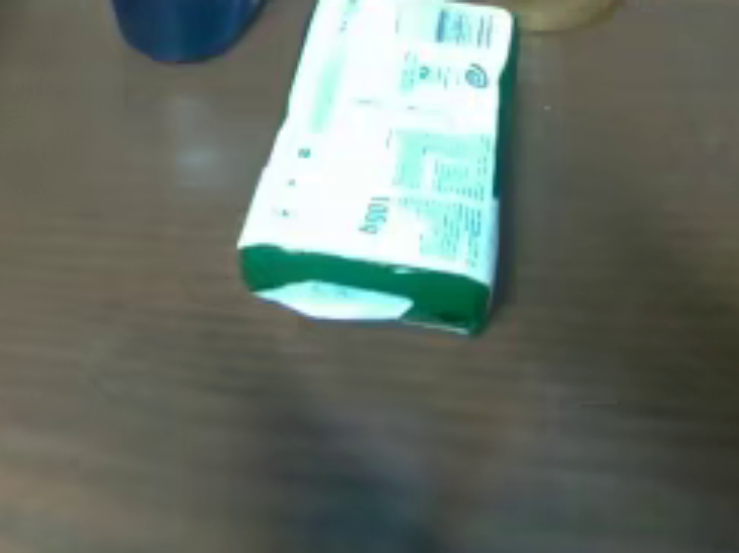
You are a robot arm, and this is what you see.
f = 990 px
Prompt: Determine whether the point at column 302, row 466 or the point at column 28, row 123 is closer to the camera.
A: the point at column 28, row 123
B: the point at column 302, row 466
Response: B

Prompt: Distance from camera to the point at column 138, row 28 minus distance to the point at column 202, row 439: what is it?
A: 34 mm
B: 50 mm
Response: B

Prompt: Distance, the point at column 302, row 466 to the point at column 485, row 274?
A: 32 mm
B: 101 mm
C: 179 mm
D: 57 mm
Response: D

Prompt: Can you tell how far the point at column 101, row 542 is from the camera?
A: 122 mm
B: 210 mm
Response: B

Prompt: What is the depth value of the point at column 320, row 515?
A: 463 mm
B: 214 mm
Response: B

